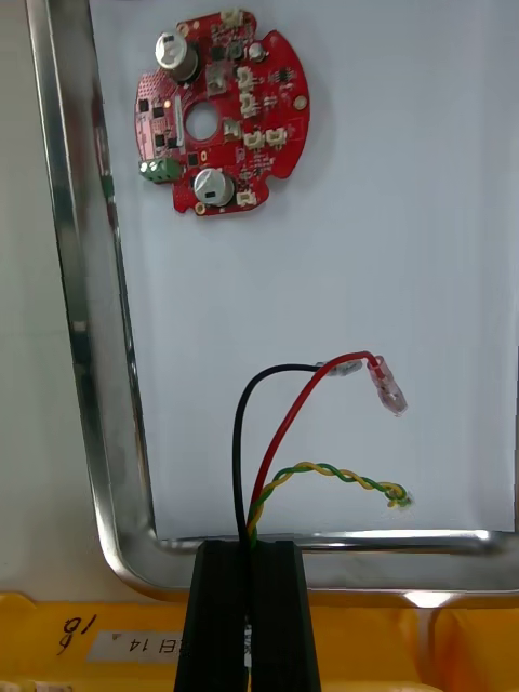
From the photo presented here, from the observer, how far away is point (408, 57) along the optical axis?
0.668ft

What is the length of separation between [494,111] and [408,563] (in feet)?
0.797

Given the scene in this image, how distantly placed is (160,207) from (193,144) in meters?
0.036

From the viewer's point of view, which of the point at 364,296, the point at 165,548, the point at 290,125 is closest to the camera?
the point at 290,125

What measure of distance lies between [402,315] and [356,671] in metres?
0.181

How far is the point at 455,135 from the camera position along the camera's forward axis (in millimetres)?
209

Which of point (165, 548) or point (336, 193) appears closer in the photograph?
point (336, 193)

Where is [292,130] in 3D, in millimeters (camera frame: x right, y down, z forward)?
(20, -102, 201)

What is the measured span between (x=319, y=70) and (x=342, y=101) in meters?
0.018

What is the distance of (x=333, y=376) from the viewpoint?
0.777 ft

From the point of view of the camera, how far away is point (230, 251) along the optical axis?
0.228m

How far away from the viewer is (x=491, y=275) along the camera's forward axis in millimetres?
220

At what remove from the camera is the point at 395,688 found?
7.82 inches

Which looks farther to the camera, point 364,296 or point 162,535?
point 162,535

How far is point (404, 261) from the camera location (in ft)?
0.729

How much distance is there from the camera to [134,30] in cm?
21.1

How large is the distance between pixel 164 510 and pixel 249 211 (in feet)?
0.602

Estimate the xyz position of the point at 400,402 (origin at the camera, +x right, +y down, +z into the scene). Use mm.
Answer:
(83, 32, 237)

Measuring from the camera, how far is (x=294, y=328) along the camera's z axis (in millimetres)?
233

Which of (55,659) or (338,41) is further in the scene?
(55,659)

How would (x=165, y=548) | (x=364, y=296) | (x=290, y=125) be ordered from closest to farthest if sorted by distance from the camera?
(x=290, y=125), (x=364, y=296), (x=165, y=548)

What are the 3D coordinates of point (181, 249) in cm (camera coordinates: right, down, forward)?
(-3.7, -5.2, 23.0)

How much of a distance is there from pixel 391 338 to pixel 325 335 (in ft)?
0.116
